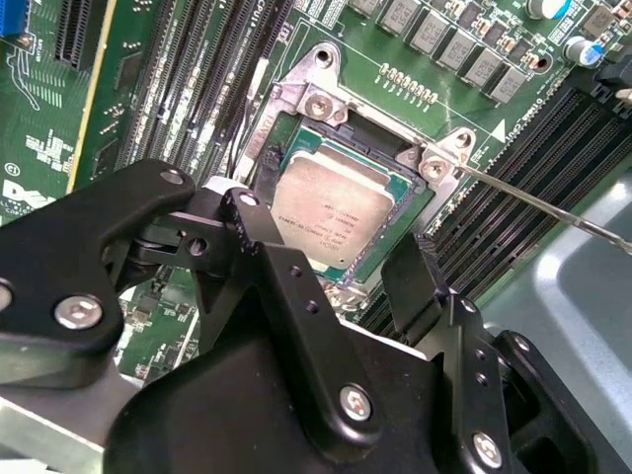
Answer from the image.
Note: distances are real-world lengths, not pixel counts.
Report the point-to-point distance between pixel 523,92 and pixel 176,291.
Answer: Somewhere around 15.8 cm.
How far off is pixel 567,361 from whoever took this picture?
Answer: Around 13.9 cm.
What's the camera's distance to pixel 176,291?
Answer: Looks like 17.6 cm.
At what distance from the camera does pixel 50,240 appear?
Answer: 6.8 cm, roughly.
Depth estimate for pixel 523,92, please.
Answer: 12.8 cm, roughly.
Say which is nearer to the lens: pixel 541,41 or pixel 277,256.
Answer: That's pixel 277,256.
